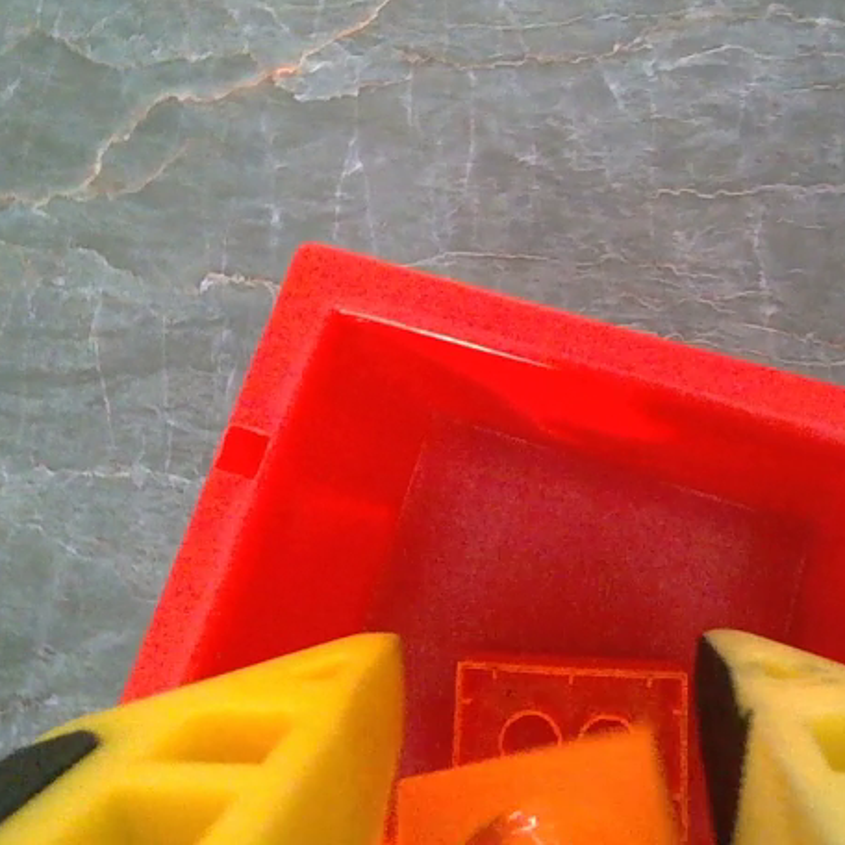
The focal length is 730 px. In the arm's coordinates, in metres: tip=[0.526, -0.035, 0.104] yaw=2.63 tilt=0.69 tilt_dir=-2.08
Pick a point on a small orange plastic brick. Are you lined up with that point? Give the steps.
Small orange plastic brick: pixel (508, 803)
Going straight down, the gripper lands at: (545, 631)
Gap right in the image ≈ -0.005 m
Gap up in the image ≈ -0.016 m
Image right, in the arm's axes = (cos(yaw), sin(yaw)) = (cos(2.63), sin(2.63)) = (-0.872, 0.490)
Image up, in the arm's axes = (-sin(yaw), cos(yaw)) = (-0.490, -0.872)
Move = gap right × image right + gap up × image up = -0.005 × (-0.872, 0.490) + (-0.016) × (-0.490, -0.872) = (0.012, 0.012) m
Goal = tip + move = (0.526, -0.035) + (0.012, 0.012) = (0.538, -0.023) m
Length of the move = √(0.012² + 0.012²) = 0.017 m
Lined up (within 0.02 m)? 0.017 < 0.02, so yes
